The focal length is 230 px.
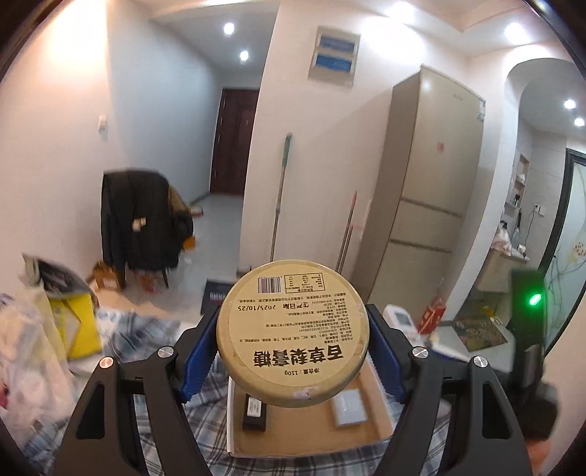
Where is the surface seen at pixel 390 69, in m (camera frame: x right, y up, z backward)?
(0.725, 1.314, -1.154)

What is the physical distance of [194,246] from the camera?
2.165m

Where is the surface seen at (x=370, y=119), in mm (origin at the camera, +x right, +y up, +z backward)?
(549, 905, -1339)

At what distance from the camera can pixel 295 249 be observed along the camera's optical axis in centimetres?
173.9

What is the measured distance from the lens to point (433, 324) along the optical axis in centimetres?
145.4

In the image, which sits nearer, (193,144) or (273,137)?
(273,137)

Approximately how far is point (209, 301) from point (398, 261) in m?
1.285

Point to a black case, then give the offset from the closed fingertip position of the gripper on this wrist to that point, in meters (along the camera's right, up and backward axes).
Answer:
[255,410], offset (-0.053, -0.201, -0.129)

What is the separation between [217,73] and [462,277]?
4416 millimetres

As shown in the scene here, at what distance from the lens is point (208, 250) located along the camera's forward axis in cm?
217.0

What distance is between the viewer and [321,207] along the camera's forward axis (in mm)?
1605

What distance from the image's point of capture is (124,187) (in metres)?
1.012

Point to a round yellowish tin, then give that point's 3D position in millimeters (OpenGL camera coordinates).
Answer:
(292, 333), at (0, -34, -85)

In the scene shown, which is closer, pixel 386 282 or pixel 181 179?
pixel 386 282

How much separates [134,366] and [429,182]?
1336 mm

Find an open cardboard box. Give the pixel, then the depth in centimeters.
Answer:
(308, 436), 24.4 centimeters

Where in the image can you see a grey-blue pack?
(350,406)

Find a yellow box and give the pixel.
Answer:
(79, 324)

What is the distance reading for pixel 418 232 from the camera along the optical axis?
1.165 meters

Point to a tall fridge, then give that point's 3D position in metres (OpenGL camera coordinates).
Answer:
[432, 205], at (0.798, 0.238, -1.092)

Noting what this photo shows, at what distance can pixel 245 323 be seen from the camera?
0.284ft

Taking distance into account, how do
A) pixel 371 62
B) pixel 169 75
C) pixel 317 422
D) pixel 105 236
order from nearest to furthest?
1. pixel 317 422
2. pixel 105 236
3. pixel 371 62
4. pixel 169 75

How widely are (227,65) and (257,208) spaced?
9.930ft
